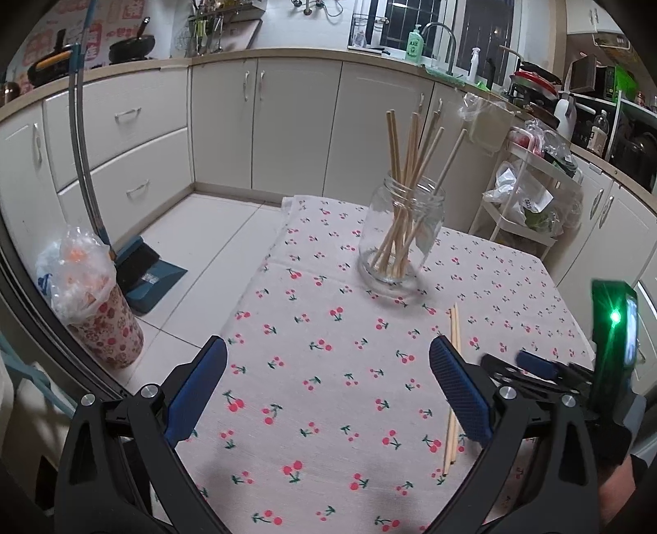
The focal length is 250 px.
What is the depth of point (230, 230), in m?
1.06
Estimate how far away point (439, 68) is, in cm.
104.8
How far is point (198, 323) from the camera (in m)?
0.69
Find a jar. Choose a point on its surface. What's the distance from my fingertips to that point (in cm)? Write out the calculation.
Where the fingertips would meet: pixel (326, 333), depth ≈ 13.1 cm
Jar: pixel (405, 219), depth ≈ 24.5 cm
Forward = object depth - fingertip depth = 24.5 - 13.1 = 11.4 cm
Right of the fingertips ≈ 7.9 cm
Down from the fingertips ≈ -8.3 cm
Straight-line distance = √(forward² + right² + down²) = √(11.4² + 7.9² + (-8.3)²) = 16.2 cm
